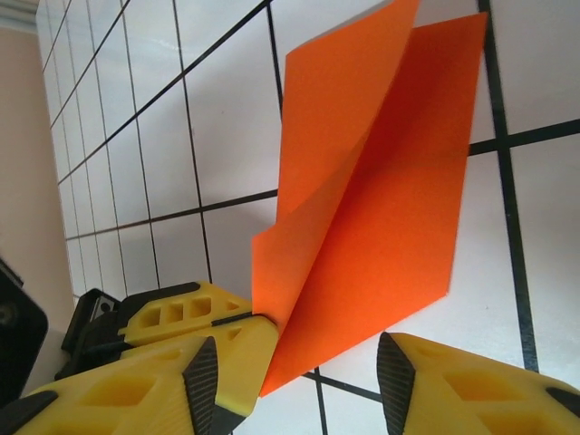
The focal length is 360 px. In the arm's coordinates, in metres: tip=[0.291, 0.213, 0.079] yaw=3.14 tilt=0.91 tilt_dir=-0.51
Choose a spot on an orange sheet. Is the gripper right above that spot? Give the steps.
Orange sheet: pixel (355, 256)
Going straight down, the gripper lands at: (427, 299)
Error right in the picture ≈ -0.033 m
Error up in the picture ≈ 0.014 m
Picture right, in the arm's axes = (cos(yaw), sin(yaw)) = (cos(3.14), sin(3.14)) = (-1.000, 0.002)
Picture up, in the arm's axes = (-sin(yaw), cos(yaw)) = (-0.002, -1.000)
Move = error right * picture right + error up * picture up = -0.033 * (-1.000, 0.002) + 0.014 * (-0.002, -1.000) = (0.033, -0.014) m
Target = tip + move = (0.291, 0.213) + (0.033, -0.014) = (0.324, 0.199) m
Length of the move = sqrt(0.033^2 + (-0.014)^2) = 0.036 m
Lined up (within 0.02 m)? 0.036 >= 0.02, so no
